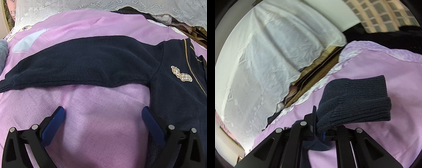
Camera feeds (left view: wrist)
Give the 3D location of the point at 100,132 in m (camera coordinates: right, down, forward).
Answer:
(-0.004, 0.051, 0.088)

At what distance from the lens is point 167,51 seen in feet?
0.538

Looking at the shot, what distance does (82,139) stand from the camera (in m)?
0.082

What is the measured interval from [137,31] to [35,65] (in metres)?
0.270

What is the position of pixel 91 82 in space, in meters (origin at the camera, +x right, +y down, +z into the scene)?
(-0.015, -0.002, 0.119)

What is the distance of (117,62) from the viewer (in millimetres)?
137

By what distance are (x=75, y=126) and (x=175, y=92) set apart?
14.3 centimetres

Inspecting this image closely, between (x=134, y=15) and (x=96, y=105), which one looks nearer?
(x=96, y=105)

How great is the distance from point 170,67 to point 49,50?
23.3 centimetres

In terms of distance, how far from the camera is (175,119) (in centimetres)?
8.5

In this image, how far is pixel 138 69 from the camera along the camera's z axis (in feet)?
0.436

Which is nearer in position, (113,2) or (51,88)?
(51,88)

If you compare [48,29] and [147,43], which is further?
[48,29]

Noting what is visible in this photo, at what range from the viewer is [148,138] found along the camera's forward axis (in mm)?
83

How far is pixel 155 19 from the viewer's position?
35.4 centimetres

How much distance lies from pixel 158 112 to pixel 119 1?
1.742ft

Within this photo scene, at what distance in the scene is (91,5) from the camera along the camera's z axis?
1.279ft

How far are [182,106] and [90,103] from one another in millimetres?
128

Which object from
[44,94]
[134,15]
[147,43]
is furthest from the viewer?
[134,15]

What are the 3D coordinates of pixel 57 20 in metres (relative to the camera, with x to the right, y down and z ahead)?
(-0.202, -0.274, 0.305)

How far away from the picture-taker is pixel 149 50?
0.565 ft

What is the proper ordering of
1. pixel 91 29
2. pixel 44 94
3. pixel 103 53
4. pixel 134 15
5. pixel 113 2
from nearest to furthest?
pixel 44 94 → pixel 103 53 → pixel 91 29 → pixel 134 15 → pixel 113 2

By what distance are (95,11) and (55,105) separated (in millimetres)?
409
